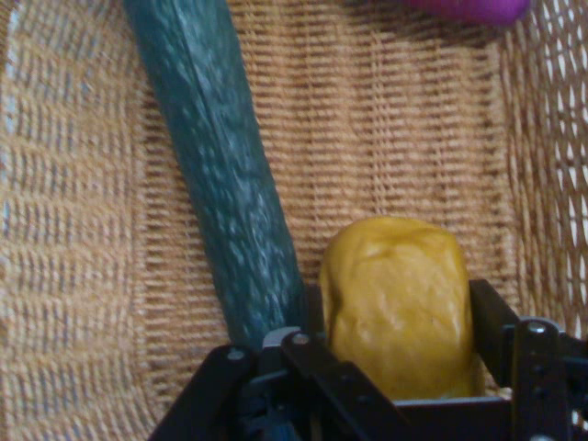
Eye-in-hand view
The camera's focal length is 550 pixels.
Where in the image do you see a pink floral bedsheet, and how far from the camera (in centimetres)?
Not in frame.
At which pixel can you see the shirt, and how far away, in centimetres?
No shirt in view.
